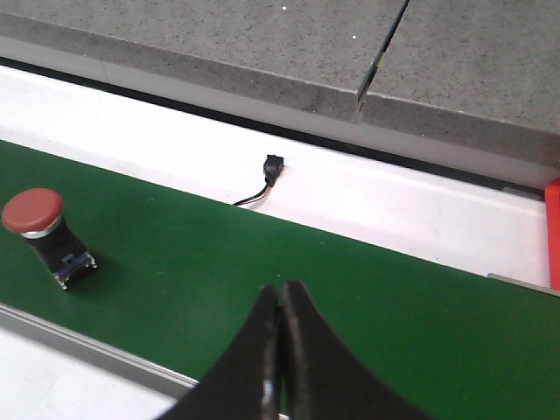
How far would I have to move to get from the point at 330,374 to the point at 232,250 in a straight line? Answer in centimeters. Somewhere around 28.4 centimeters.
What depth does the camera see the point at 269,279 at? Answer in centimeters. It's roughly 33.4 centimeters from the lens.
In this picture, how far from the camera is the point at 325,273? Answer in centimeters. 33.7 centimeters, roughly.
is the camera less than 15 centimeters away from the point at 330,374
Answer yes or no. yes
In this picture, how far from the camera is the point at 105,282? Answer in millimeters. About 333 millimeters from the camera.
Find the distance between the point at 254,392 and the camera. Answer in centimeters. About 6.7 centimeters from the camera.
